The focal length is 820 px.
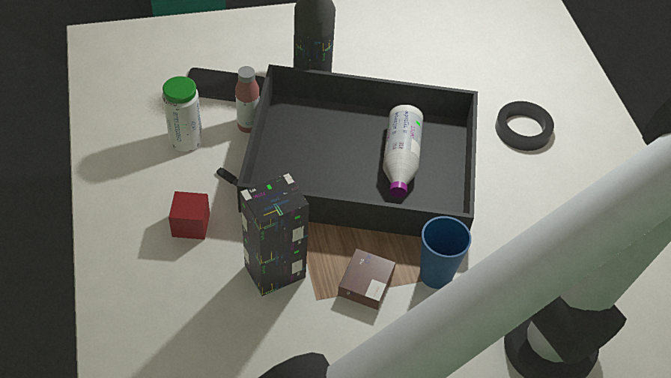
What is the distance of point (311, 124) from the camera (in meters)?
1.570

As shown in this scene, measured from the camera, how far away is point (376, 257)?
1.358 m

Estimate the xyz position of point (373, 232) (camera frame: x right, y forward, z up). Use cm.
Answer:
(6.6, 142.5, -7.5)

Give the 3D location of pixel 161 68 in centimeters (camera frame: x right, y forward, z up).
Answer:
(-35.0, 164.7, 24.1)

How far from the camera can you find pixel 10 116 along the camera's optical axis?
8.705 ft

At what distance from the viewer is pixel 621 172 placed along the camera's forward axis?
37.74 inches

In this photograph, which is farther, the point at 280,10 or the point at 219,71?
the point at 280,10

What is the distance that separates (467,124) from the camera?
5.181ft

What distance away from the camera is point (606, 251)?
3.041 ft

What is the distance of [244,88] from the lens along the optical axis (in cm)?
146.8

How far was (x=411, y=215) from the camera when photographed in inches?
54.30

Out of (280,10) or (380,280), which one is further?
(280,10)

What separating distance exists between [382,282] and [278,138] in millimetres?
375

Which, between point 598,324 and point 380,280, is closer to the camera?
point 598,324

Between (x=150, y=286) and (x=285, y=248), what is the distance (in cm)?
24.5

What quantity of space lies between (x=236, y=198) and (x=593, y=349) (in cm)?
64.7

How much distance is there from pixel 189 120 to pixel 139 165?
132 millimetres

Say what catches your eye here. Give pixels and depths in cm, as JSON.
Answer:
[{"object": "bottle", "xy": [246, 98], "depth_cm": 148.0}, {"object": "cube", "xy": [189, 215], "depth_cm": 135.8}, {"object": "plug", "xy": [227, 176], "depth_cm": 147.4}]
